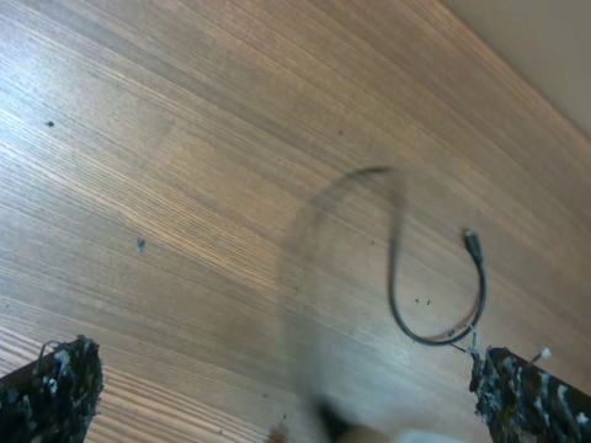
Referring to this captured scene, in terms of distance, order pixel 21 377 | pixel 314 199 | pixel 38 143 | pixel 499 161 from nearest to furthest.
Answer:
pixel 21 377, pixel 38 143, pixel 314 199, pixel 499 161

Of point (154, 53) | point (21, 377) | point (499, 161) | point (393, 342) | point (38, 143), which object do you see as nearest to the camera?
point (21, 377)

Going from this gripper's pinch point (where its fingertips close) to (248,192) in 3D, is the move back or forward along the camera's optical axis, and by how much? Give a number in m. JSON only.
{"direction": "forward", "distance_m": 0.296}

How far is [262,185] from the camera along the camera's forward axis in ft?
1.299

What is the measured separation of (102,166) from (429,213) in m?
0.346

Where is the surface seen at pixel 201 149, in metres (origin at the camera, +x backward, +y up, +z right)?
(-0.375, 0.067, -0.088)

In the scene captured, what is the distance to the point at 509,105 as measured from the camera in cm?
49.6

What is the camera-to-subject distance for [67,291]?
0.343 metres

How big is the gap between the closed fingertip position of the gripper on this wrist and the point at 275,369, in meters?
0.336

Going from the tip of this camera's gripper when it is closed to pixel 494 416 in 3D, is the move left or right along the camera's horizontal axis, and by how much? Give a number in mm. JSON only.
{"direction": "right", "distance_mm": 47}

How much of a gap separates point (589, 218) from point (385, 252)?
33.1 centimetres

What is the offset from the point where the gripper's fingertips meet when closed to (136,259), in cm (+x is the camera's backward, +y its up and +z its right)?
(-26.5, 0.0, -14.3)

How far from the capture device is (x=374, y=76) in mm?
432

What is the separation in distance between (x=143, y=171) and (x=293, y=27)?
20.5 cm

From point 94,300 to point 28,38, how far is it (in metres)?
0.225

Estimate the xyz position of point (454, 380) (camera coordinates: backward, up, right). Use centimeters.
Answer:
(-48.8, -19.6, 19.6)

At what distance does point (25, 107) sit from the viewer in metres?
0.326

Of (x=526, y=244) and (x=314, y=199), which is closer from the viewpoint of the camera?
(x=314, y=199)

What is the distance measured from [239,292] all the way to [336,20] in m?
0.296

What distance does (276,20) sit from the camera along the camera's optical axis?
393 mm

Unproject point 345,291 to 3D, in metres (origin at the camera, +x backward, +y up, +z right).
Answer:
(-0.432, -0.075, 0.054)

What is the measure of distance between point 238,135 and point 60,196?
16.4cm

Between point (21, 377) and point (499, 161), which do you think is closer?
point (21, 377)

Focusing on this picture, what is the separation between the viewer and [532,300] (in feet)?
1.723

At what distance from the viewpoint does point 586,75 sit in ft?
1.495

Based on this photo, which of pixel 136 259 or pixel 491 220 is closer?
pixel 136 259

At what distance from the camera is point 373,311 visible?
445 mm
